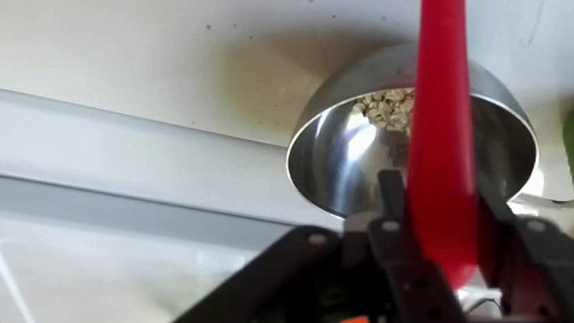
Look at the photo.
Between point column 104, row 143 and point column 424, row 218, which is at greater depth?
Point column 104, row 143
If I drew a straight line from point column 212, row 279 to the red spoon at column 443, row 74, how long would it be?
42.5 cm
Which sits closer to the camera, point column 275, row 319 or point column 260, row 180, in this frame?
Point column 275, row 319
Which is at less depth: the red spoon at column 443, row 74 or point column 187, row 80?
The red spoon at column 443, row 74
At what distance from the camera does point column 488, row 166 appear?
25.7 cm
